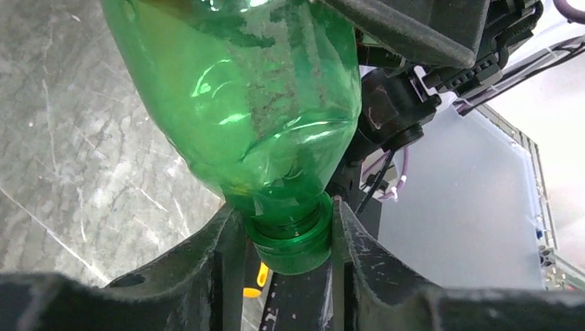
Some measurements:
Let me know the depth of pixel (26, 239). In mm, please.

I'd estimate 305 millimeters.

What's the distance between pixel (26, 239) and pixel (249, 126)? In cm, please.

Around 29.1 centimeters.

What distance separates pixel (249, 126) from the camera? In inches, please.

Pixel (249, 126) sits about 3.7 inches away.

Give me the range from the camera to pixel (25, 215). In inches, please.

Roughly 12.3 inches from the viewpoint.

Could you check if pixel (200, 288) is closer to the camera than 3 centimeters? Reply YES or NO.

NO

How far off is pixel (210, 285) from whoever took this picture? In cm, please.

Maybe 7.9 centimeters.

